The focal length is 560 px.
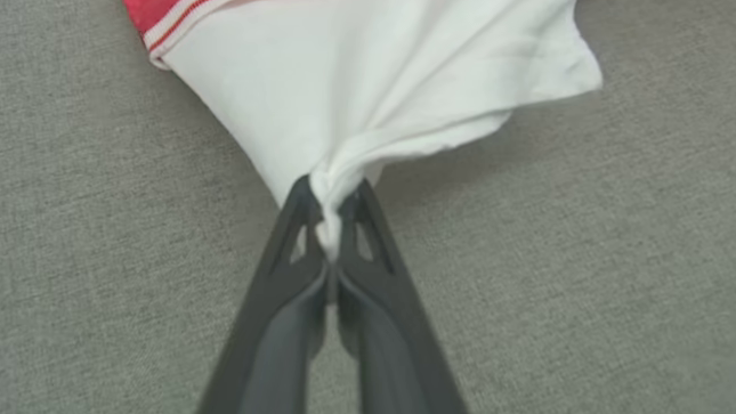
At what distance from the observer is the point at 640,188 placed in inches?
8.19

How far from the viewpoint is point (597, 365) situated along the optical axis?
0.608ft

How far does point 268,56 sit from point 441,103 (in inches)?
2.12

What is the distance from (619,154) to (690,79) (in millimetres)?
52

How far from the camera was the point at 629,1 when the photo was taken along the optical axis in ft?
0.796

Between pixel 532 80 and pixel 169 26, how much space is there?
116 millimetres

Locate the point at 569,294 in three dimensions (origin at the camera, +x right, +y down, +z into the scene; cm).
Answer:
(6.5, 2.8, 19.1)

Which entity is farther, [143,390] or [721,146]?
[721,146]

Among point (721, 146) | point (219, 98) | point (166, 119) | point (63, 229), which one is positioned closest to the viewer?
point (219, 98)

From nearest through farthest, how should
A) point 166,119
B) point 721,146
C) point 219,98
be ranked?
1. point 219,98
2. point 166,119
3. point 721,146

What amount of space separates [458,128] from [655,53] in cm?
14.1

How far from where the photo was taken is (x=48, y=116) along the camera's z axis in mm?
190

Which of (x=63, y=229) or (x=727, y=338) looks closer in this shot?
(x=63, y=229)

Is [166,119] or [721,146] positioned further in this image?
[721,146]

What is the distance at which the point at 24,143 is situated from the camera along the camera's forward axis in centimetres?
18.5

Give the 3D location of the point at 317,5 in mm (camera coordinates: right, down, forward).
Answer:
(-16, -64, 170)

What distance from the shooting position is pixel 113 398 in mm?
160

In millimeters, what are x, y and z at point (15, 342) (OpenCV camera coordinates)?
(-106, 41, 161)

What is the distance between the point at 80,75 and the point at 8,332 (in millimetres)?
96

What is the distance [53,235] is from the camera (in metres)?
0.174

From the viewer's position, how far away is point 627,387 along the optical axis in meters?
0.185

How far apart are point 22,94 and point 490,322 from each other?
7.30 inches

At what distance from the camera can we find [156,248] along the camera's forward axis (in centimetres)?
17.6
